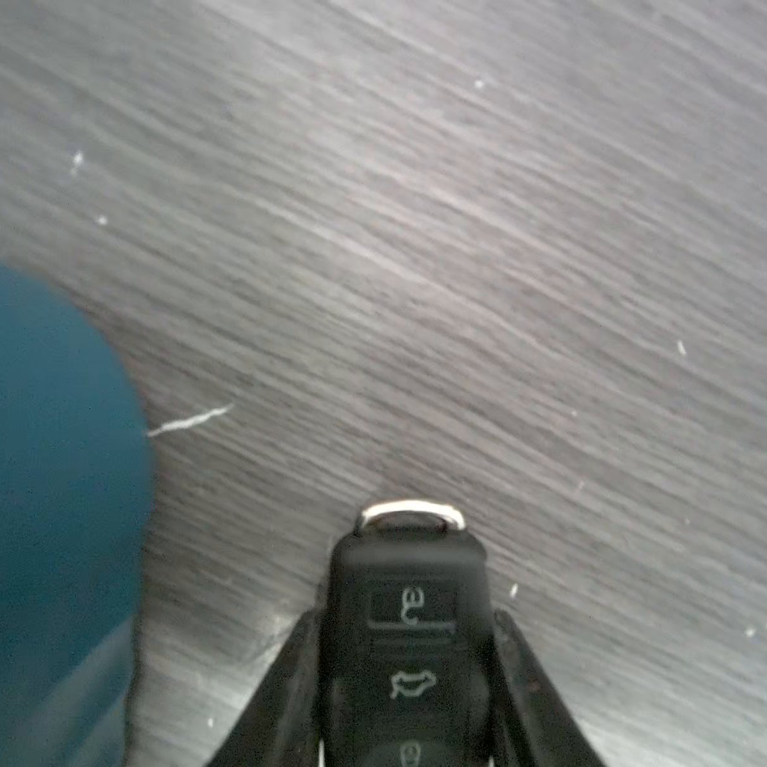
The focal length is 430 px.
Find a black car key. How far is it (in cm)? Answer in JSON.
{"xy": [408, 608], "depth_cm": 7.7}
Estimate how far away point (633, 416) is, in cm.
9.5
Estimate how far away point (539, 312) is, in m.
0.09
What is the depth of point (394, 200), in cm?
9.3
